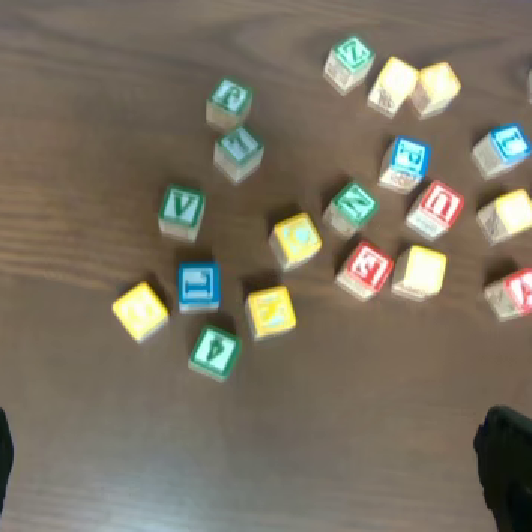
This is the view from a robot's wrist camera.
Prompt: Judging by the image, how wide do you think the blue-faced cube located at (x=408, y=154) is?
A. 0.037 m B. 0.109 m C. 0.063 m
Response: A.

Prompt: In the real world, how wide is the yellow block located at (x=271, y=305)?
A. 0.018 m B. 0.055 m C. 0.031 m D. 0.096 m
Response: C.

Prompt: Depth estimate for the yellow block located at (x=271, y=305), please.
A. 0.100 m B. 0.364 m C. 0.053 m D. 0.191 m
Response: B.

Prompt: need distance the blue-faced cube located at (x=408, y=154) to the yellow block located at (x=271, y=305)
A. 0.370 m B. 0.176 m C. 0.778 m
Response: B.

